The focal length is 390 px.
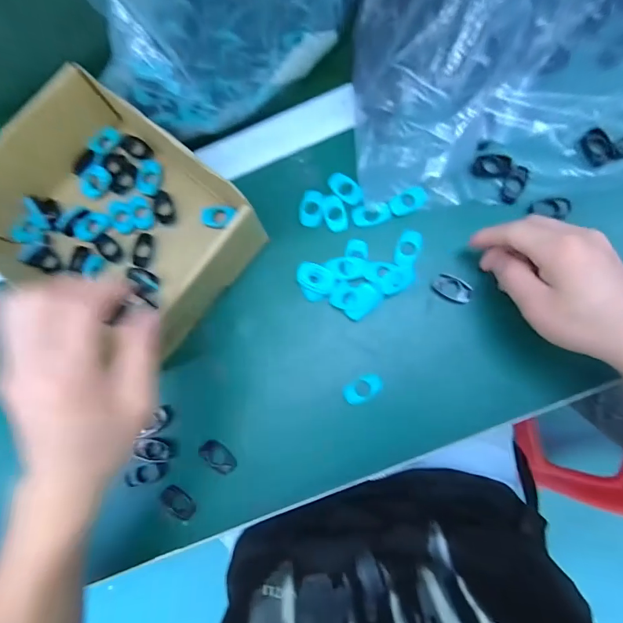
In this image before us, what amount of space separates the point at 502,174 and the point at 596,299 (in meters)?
0.155

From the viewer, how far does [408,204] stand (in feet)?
1.162

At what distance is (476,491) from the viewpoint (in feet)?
1.396

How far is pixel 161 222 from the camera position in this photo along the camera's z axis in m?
0.369

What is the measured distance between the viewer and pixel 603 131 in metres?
0.346

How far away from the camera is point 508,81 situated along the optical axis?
355 millimetres

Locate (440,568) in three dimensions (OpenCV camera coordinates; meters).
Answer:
(0.102, 0.205, 0.307)

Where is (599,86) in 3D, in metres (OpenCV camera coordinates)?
(0.251, -0.195, 0.356)

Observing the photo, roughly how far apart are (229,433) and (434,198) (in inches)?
11.93

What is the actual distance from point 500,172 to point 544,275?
127 mm

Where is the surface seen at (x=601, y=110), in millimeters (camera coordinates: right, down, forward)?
(247, -171, 349)

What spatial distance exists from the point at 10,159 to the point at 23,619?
1.140ft

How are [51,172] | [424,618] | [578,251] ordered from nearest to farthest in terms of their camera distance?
[578,251]
[424,618]
[51,172]

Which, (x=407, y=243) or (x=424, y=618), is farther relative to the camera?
(x=407, y=243)

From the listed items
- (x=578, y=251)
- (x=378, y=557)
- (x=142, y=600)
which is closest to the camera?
(x=578, y=251)

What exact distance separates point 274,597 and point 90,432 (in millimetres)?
228

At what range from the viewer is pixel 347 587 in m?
0.326

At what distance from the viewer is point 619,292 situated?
245 millimetres

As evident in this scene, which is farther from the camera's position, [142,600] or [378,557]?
[142,600]

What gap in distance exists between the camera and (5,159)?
1.108 feet

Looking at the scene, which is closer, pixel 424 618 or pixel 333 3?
pixel 424 618

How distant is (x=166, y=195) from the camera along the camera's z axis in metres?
0.375

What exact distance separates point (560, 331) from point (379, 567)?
24.1cm
